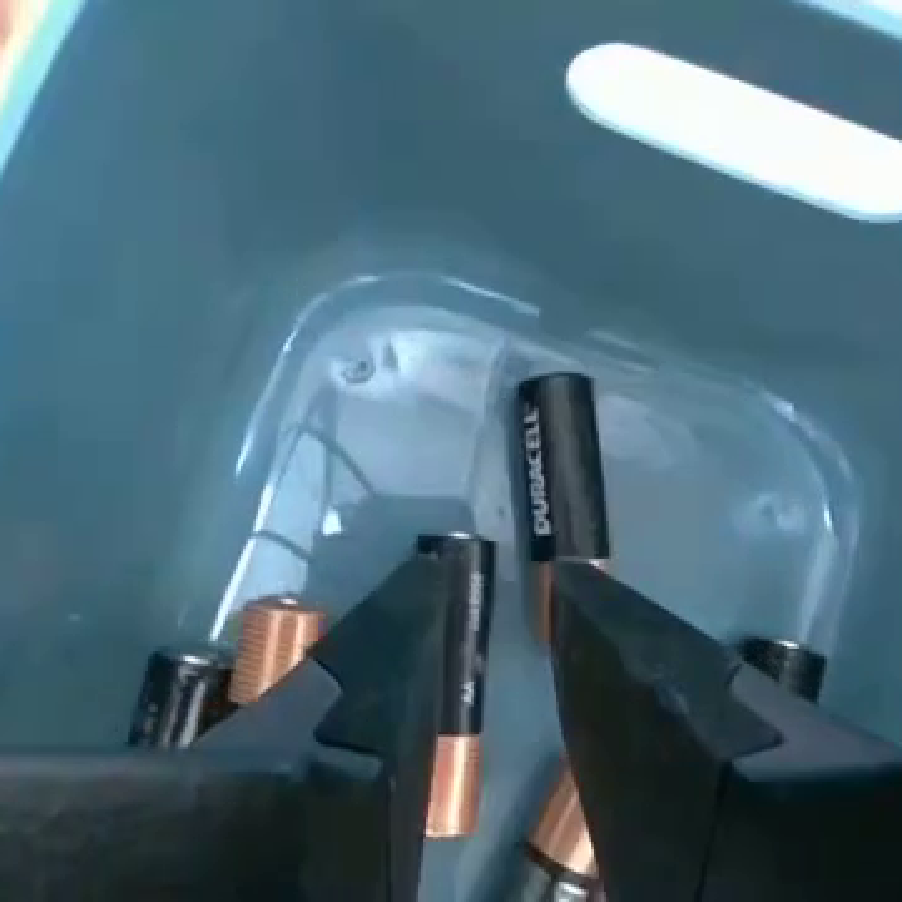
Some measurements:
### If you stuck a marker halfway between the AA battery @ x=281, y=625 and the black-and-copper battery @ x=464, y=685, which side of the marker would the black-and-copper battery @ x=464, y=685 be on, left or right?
right

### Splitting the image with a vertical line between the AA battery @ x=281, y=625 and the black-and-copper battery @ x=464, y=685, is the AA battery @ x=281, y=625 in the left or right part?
left

